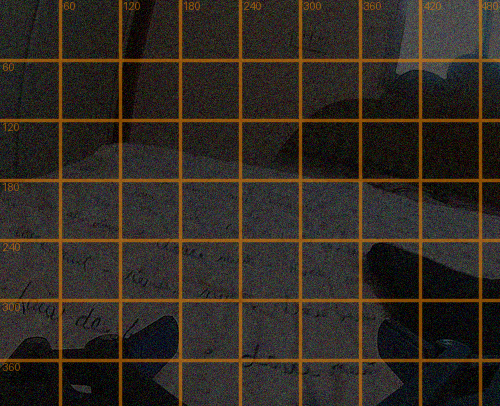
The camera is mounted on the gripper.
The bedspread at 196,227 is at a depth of 0.3 m.
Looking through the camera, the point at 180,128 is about 1.5 m away.
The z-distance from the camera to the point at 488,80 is 1.4 m.
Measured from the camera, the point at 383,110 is 1.5 m away.
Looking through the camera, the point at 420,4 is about 1.4 m away.
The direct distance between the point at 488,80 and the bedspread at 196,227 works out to 1.8 m.
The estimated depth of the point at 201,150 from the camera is 1.5 m.
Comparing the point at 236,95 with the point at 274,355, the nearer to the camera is the point at 274,355.
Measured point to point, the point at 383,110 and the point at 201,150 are 0.8 m apart.
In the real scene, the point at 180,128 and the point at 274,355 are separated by 1.4 m, point to point.
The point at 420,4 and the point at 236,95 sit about 1.1 m from each other.
